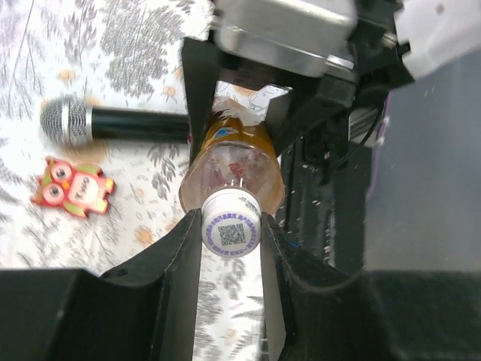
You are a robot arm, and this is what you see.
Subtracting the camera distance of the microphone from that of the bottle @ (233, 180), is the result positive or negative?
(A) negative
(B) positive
A
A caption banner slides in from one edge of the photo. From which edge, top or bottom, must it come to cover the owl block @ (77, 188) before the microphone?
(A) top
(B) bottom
B
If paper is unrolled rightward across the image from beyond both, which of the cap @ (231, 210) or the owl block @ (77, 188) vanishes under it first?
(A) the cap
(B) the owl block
B
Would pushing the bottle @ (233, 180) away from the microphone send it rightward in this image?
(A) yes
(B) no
A
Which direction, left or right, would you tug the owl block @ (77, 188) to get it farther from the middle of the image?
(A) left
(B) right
A
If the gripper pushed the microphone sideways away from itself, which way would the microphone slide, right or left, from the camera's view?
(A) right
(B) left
B
